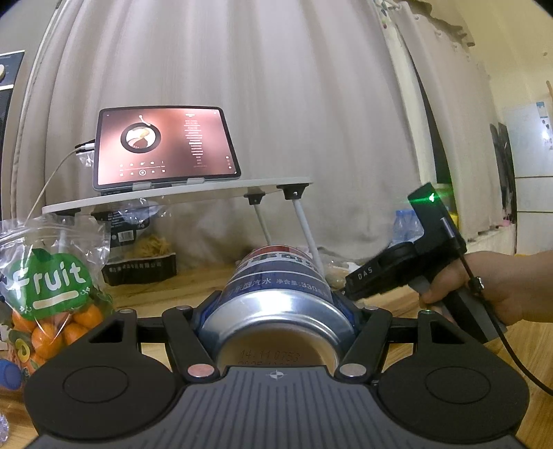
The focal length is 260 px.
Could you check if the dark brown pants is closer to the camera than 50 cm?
No dark brown pants in view
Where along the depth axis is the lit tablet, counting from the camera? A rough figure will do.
Approx. 38 cm
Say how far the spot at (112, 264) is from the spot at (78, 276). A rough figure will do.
Approx. 43 cm
